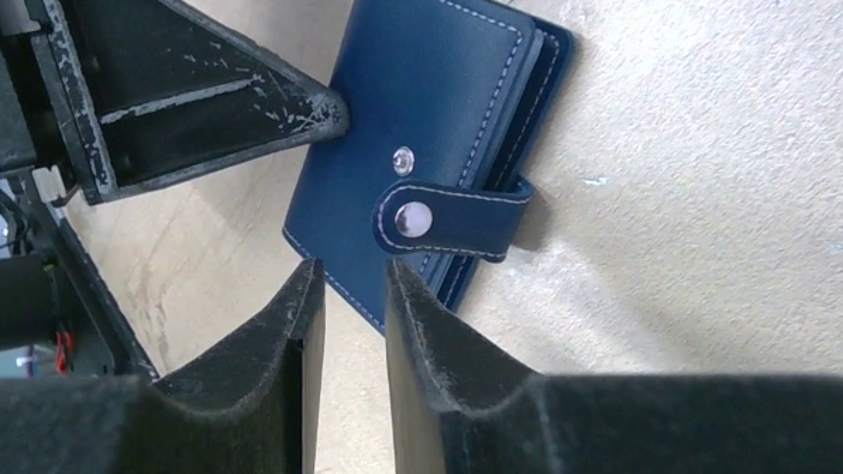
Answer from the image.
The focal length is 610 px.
> how far in front of the tool tip is the silver snap at pixel (412, 220), along the approach
Answer in millimeters. Roughly is fine. Answer in JSON.
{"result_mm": 13}
> To get my fingers lined up with the silver snap at pixel (412, 220), which way and how far do I move sideways, in millimeters? Roughly is fine. Answer in JSON. Use signs: + is right.
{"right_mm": 15}
